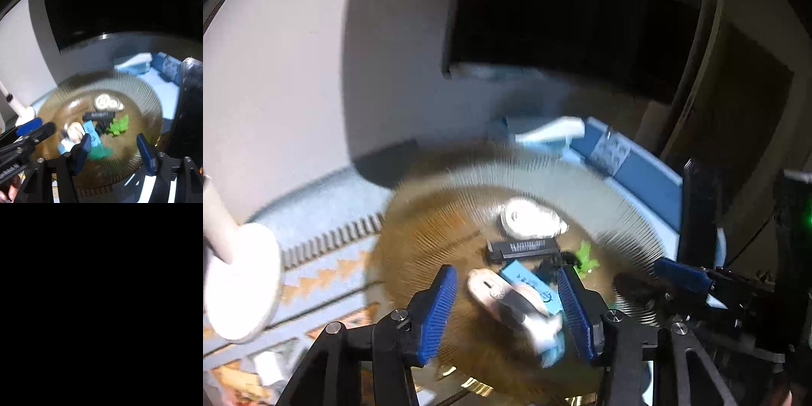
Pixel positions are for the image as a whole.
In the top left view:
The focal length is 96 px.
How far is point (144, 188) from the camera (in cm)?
12.4
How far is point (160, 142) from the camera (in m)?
0.17
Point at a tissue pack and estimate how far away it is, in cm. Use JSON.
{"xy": [135, 62], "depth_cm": 29.3}
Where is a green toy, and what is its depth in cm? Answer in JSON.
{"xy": [120, 125], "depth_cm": 19.8}
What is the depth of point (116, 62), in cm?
31.5
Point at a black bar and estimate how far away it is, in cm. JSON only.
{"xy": [99, 115], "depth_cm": 22.8}
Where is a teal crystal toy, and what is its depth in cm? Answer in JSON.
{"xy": [99, 152], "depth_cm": 16.9}
